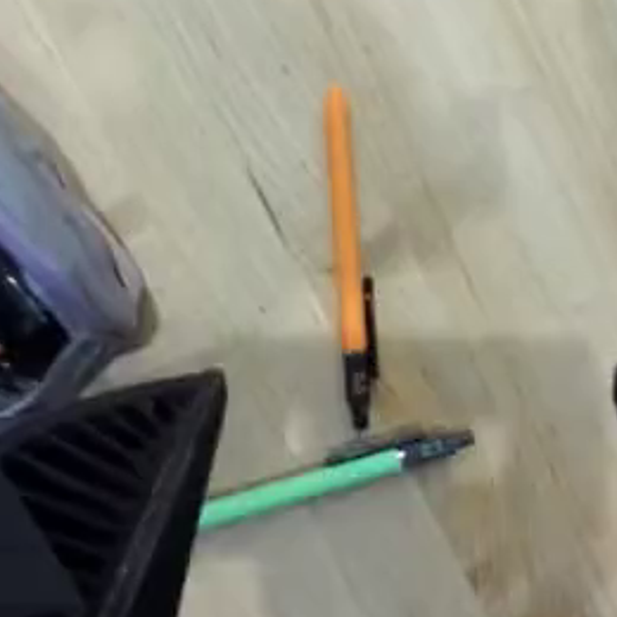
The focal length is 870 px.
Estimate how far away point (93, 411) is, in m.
0.164
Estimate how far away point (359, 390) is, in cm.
36.5
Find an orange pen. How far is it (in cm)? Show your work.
Location: (354, 285)
Edges: (342, 90), (362, 431)
Span in the image = √((362 − 342)² + (431 − 90)²) = 342 px
Real span ≈ 14.5 cm
Depth = focal length × real span / span in the image = 870 × 14.5 / 342 = 36.9 cm
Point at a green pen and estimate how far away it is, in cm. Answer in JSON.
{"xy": [395, 454], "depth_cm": 36.7}
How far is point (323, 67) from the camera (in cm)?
37.2
